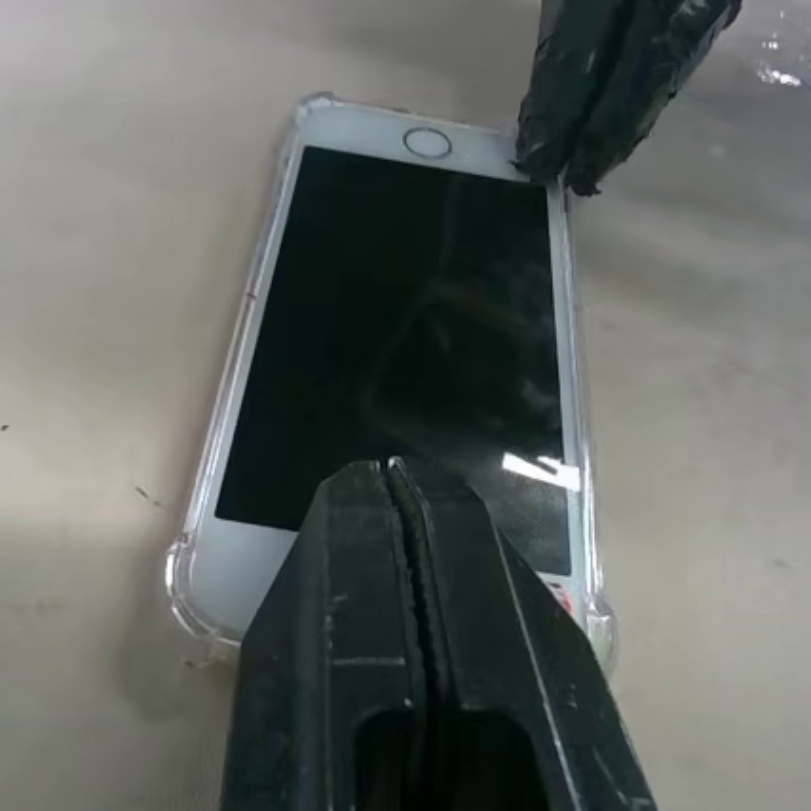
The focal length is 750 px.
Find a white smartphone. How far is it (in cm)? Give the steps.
Position in the image: (407, 321)
Edge pixels: (224, 372), (573, 355)
Size in the image = √((573 − 224)² + (372 − 355)²) = 349 px
Physical size ≈ 5.7 cm
Distance from the camera = focal length × physical size / size in the image = 750 × 5.7 / 349 = 12.2 cm
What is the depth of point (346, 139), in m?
0.148
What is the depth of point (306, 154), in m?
0.145
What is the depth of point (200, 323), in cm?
12.7
